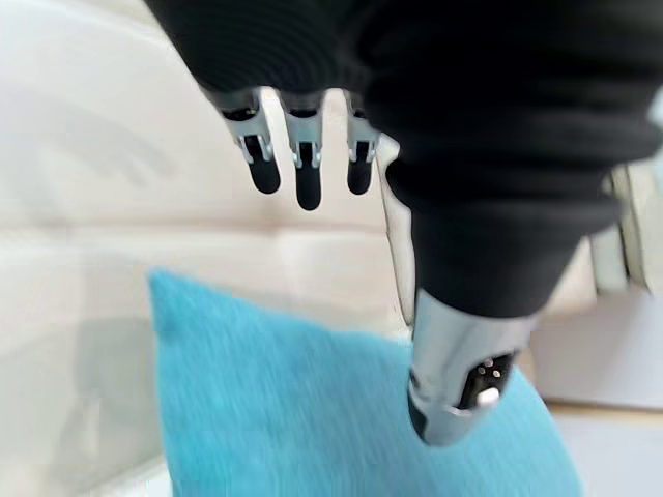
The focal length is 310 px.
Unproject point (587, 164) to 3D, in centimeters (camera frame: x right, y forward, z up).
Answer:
(4.2, 5.3, 1.6)

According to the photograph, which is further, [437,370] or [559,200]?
[437,370]

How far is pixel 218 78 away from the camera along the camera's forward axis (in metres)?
0.075

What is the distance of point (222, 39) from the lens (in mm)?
64

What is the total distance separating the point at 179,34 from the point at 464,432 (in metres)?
0.121

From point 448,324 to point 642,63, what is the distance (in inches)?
2.23

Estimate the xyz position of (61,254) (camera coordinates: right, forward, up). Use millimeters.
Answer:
(-178, 202, 2)

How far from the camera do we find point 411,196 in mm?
65

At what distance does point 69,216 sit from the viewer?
20.8 centimetres

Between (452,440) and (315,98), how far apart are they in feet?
0.355

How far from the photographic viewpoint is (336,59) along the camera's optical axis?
0.064 m

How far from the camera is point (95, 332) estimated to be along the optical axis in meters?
0.207

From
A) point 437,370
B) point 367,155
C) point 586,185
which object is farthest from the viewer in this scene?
point 367,155

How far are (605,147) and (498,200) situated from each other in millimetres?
18

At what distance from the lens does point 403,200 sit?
0.221ft

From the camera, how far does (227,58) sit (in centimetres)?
6.8

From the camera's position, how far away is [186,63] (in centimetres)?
7.1

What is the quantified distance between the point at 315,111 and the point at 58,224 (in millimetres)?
192

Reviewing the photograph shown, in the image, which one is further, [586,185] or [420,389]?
[420,389]

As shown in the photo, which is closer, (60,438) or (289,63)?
(289,63)

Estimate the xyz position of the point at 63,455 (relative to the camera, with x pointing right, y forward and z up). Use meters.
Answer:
(-0.164, 0.186, -0.118)

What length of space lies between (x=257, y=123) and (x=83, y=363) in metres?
0.193

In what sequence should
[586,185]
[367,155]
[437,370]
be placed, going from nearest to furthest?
[586,185] < [437,370] < [367,155]
